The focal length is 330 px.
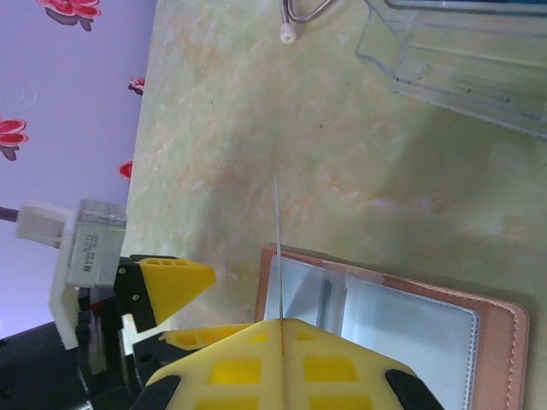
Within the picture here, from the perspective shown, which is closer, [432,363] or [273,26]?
[432,363]

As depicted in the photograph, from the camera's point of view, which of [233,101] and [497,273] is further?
[233,101]

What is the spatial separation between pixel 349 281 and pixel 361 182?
5.5cm

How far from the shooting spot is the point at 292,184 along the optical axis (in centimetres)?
23.4

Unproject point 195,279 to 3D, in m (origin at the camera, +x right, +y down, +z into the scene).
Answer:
(-0.068, 0.063, 0.281)

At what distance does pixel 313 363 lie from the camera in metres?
0.070

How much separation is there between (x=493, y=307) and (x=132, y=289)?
23.8 cm

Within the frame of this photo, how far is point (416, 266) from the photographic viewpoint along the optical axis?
154mm

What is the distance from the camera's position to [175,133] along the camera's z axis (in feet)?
1.434

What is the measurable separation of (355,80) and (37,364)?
238 millimetres

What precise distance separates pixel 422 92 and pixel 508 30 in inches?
1.56

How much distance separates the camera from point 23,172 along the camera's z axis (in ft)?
1.866

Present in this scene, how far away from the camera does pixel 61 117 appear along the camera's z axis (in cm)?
60.0

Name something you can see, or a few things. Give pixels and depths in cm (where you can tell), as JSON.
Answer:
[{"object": "clear plastic stand", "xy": [461, 60]}, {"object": "card holder", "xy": [501, 320], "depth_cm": 12.4}]

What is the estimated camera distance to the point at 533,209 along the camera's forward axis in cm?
12.1

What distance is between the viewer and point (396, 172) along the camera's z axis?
169 mm

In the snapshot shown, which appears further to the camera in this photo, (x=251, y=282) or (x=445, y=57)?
(x=251, y=282)

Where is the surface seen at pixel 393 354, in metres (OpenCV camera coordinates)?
(0.054, 0.069, 0.152)
